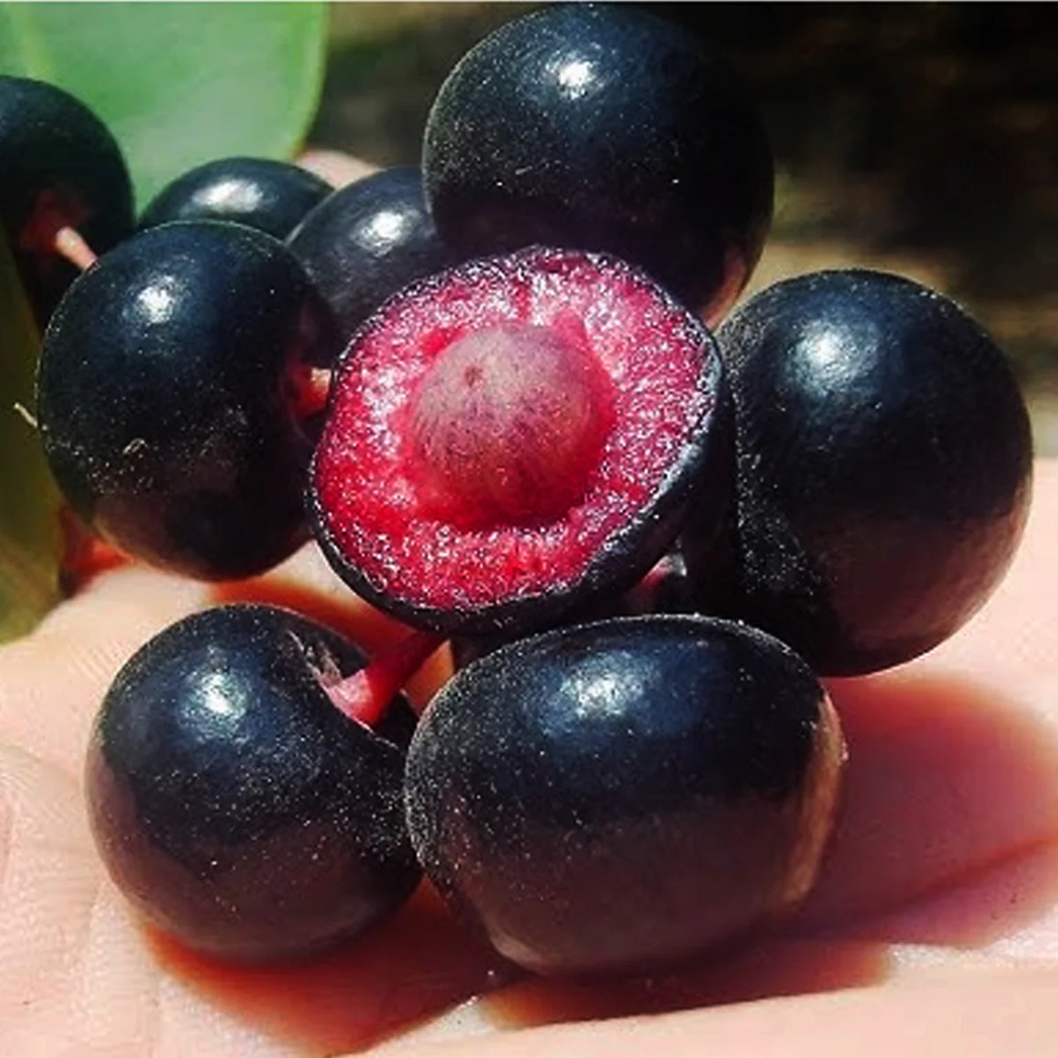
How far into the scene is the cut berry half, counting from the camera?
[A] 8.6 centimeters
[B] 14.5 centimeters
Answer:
A
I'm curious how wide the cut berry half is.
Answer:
1.1 centimeters
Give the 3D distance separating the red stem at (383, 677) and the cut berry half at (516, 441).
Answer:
0.8 centimeters
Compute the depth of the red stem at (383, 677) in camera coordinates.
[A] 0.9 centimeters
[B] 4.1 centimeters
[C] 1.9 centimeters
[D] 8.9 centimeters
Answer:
D
